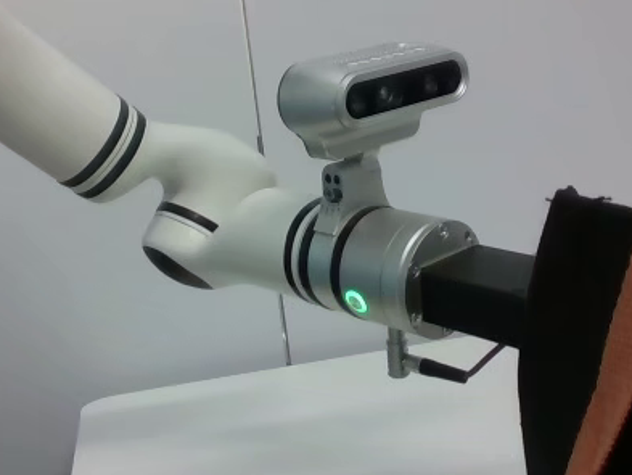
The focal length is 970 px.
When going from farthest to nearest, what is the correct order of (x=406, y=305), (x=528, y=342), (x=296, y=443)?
1. (x=296, y=443)
2. (x=406, y=305)
3. (x=528, y=342)

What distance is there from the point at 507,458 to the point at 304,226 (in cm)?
22.3

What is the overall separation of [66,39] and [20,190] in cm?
13.6

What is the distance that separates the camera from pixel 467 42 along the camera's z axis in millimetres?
908

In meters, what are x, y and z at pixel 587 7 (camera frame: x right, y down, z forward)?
(0.253, -0.214, 0.927)

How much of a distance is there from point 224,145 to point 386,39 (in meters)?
0.360

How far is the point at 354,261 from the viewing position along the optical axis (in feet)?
1.611

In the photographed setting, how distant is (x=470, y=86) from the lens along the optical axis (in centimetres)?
91.6

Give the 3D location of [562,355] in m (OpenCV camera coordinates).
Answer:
(0.079, 0.038, 0.314)

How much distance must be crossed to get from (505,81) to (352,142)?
0.482 meters

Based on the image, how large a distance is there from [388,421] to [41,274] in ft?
1.127

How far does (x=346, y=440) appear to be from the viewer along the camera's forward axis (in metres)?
0.683

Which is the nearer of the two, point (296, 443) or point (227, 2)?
point (296, 443)

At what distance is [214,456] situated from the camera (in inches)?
26.56

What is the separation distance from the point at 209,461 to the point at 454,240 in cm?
27.6

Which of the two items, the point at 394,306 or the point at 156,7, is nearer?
the point at 394,306

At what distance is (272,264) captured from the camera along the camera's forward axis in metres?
0.529

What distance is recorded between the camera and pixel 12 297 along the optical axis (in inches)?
33.53

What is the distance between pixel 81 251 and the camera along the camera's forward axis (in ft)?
2.819

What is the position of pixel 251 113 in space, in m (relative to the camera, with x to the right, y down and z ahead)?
(-0.058, -0.111, 0.874)

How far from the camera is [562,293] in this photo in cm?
31.4

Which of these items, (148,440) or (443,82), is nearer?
(443,82)

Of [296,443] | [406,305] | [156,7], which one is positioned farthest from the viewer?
[156,7]
